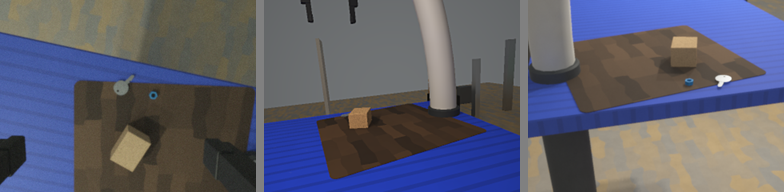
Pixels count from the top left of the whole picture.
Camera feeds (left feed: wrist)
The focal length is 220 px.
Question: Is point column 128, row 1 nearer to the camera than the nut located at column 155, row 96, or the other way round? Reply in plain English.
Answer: Weighing the nut located at column 155, row 96 against point column 128, row 1 for camera distance, the nearer is the nut located at column 155, row 96.

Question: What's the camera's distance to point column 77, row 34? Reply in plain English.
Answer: Seen from the camera, point column 77, row 34 lies at a depth of 114.2 centimeters.

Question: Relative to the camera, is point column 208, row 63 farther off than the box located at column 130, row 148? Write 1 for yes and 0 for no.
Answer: 1

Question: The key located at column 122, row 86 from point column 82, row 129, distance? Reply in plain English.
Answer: The straight-line distance between the key located at column 122, row 86 and point column 82, row 129 is 11.3 centimeters.

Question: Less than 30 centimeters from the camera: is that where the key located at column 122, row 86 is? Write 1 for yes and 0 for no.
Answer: 0

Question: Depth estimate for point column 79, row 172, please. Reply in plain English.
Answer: Point column 79, row 172 sits 43.6 centimeters from the camera.

